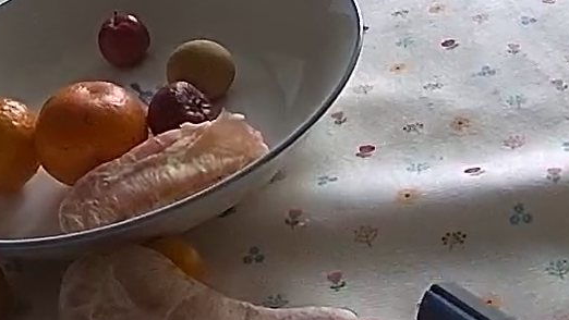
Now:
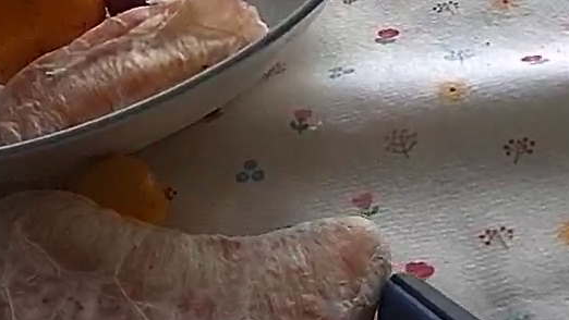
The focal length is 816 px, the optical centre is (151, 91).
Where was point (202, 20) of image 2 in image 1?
[219, 142]
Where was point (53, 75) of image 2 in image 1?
[109, 181]
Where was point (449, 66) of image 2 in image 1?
[408, 177]
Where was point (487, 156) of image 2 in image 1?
[429, 245]
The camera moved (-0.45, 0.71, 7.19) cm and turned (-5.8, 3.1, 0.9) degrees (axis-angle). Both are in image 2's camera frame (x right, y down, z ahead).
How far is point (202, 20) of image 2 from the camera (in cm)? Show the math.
Same point in image 1: (219, 142)
Lens distortion: small
Corrected for the turn = (219, 142) rotated by (5.8, -3.1, -0.9) degrees = (175, 59)
Parallax in y = 59 - 20 = 39 px
Pixels from centre = 59 - 91 = -32 px
Depth = (focal length · move down - pixels from centre · move ahead) / parallax = (816 · 0.71 - (-32) · 7.19) / 39 = (579.36 - (-230.08)) / 39 = 809.44 / 39 = 20.8 cm
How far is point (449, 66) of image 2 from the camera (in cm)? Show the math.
Same point in image 1: (408, 177)
Lens distortion: too large to triangulate
Depth by eye ≈ 20.7 cm
